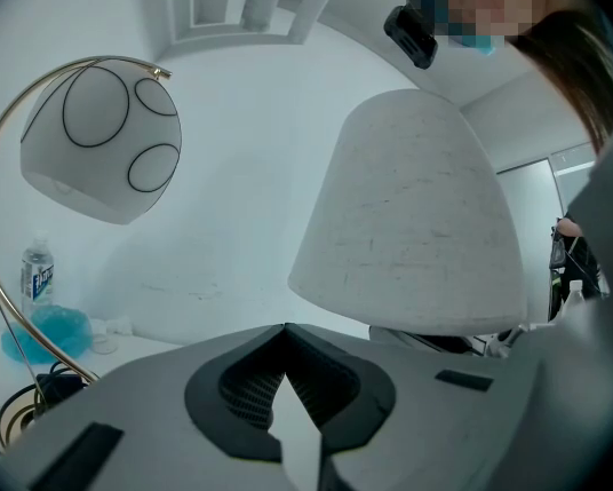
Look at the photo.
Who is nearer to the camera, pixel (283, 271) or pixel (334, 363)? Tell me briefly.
pixel (334, 363)

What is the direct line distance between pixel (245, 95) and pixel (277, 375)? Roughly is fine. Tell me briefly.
About 25 in.

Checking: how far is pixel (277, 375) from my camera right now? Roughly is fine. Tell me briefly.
4 in, roughly.

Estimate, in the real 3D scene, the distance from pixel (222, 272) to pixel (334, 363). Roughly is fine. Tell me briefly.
Around 14 in, point to point.

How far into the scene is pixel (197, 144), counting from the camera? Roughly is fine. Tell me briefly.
13 in from the camera.

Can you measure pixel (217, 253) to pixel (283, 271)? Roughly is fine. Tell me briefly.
Straight line: 6 in.

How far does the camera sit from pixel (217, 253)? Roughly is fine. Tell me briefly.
Depth: 14 in.

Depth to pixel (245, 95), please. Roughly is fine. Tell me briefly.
Looks like 16 in.

